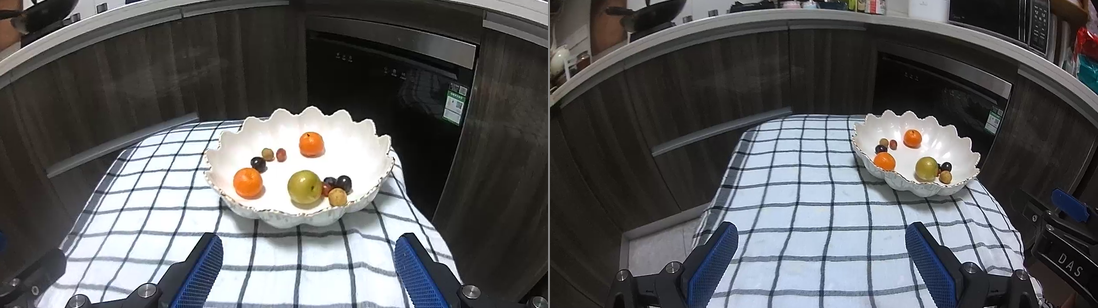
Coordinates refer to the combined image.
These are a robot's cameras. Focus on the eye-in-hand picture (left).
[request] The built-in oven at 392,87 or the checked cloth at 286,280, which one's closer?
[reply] checked cloth
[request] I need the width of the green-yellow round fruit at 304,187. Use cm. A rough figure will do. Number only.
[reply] 5
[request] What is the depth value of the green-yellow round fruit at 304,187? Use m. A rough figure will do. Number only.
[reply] 0.36
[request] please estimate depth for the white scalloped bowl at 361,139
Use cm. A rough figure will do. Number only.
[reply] 46
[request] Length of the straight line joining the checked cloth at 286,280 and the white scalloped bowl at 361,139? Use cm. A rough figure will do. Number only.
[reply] 27
